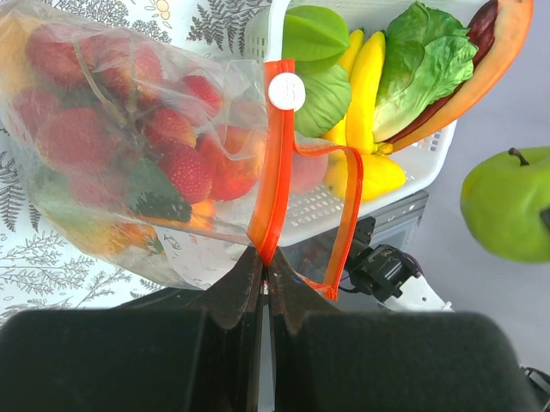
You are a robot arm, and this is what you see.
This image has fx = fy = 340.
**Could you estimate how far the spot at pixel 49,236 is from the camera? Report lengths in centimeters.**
33

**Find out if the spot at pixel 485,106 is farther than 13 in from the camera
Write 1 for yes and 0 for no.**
1

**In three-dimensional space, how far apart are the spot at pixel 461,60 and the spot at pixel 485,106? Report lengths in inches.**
12

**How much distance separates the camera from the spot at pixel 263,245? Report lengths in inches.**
5

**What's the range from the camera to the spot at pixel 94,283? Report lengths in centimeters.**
38

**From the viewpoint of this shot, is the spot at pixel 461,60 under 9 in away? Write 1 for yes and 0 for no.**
0

